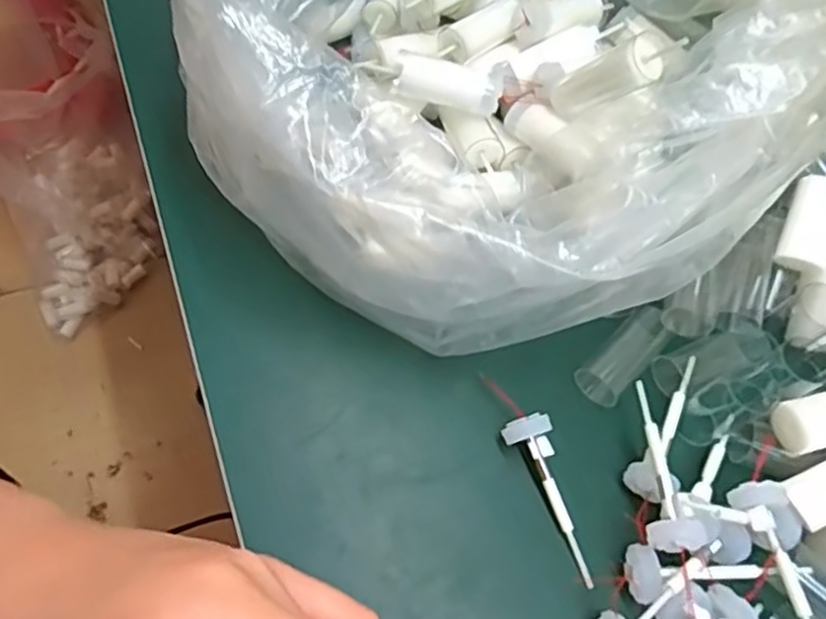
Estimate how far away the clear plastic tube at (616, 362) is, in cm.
31.7
